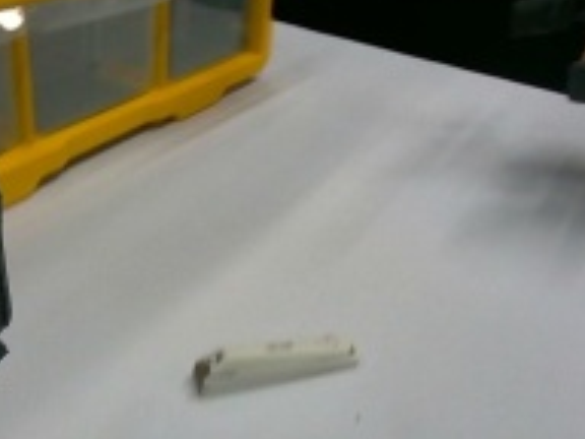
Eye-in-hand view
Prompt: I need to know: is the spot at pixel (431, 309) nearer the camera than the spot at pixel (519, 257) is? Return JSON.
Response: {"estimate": true}

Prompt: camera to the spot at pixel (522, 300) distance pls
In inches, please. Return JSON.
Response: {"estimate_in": 13.7}

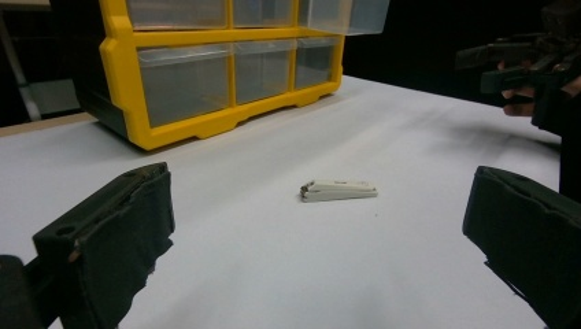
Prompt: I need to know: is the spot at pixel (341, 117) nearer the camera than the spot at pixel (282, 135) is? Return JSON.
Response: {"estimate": false}

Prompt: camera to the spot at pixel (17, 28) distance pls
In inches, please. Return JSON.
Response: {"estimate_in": 50.8}

